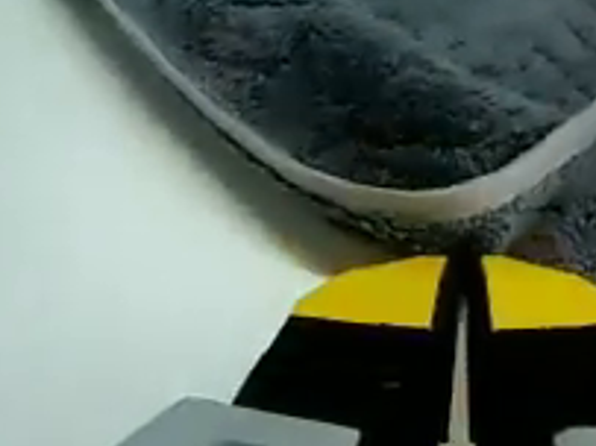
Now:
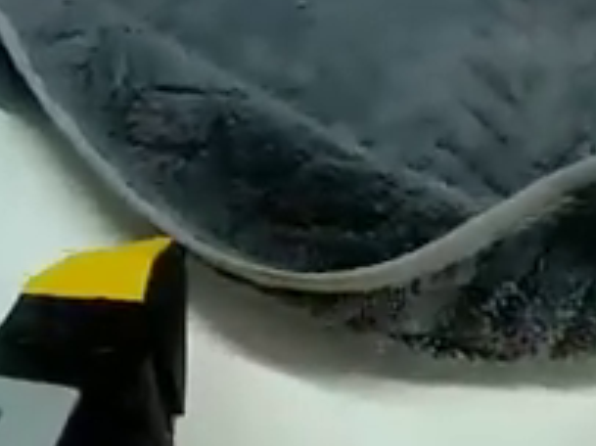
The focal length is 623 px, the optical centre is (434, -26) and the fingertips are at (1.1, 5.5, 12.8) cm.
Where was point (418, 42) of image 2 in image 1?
out of view
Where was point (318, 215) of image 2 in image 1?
[406, 133]
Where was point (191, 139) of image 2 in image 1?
[272, 54]
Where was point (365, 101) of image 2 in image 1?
[458, 14]
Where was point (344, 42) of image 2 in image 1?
out of view
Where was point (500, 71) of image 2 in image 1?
out of view
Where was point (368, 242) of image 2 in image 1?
[461, 160]
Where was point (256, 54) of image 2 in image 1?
out of view
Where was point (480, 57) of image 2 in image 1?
out of view
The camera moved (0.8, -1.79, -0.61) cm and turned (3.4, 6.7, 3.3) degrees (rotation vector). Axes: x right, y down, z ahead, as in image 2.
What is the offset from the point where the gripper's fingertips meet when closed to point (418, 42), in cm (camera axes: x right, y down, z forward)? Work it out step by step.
Match in image 1: out of view, so can't triangulate
Depth by eye ≈ 22.2 cm
Right of the camera = (x - centre x) · depth / focal length = (418 - 434) · 22.2 / 623 = -0.6 cm
Down from the camera = (y - centre y) · depth / focal length = (42 - (-26)) · 22.2 / 623 = 2.4 cm
From the fingertips = (right, down, depth) - fingertips = (-0.6, 2.4, 22.2) - (1.1, 5.5, 12.8) = (-1.7, -3.1, 9.4) cm
Would the fingertips close on that exact spot? no
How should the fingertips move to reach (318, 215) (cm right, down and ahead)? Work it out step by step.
Match in image 1: (406, 133)
Lens distortion: too large to triangulate
Depth by eye ≈ 14.2 cm
Right of the camera ≈ -2.8 cm
Down from the camera ≈ 5.9 cm
From the fingertips = (right, down, depth) - fingertips = (-2.8, 5.9, 14.2) - (1.1, 5.5, 12.8) = (-3.9, 0.4, 1.4) cm
Would the fingertips close on that exact spot? maybe
